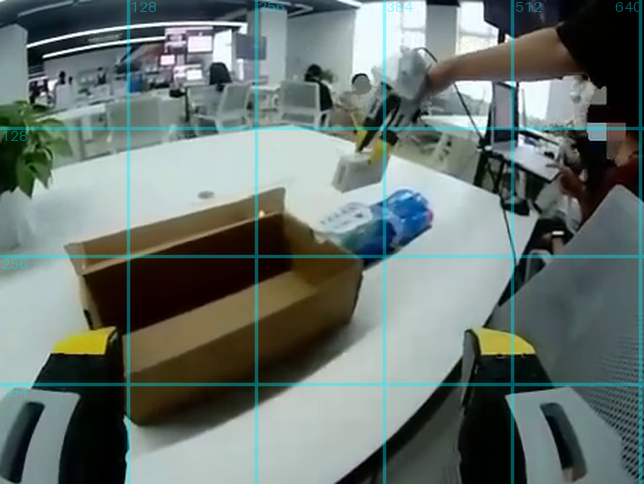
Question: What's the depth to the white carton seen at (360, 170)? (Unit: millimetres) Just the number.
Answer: 491

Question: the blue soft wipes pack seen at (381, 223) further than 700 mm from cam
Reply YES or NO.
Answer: NO

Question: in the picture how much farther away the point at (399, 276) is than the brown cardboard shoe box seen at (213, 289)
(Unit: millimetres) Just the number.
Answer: 76

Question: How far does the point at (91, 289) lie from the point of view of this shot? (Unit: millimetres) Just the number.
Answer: 259

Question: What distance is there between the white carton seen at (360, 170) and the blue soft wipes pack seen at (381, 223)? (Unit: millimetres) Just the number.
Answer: 97

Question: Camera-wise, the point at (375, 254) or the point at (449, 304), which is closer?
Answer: point at (449, 304)

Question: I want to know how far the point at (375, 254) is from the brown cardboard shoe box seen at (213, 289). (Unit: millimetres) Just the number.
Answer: 261

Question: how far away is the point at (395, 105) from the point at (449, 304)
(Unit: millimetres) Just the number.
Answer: 336

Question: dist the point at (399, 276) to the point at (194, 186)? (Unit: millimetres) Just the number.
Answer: 534

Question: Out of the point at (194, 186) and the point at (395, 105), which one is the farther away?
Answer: point at (194, 186)

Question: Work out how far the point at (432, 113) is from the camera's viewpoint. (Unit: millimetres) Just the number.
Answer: 4267

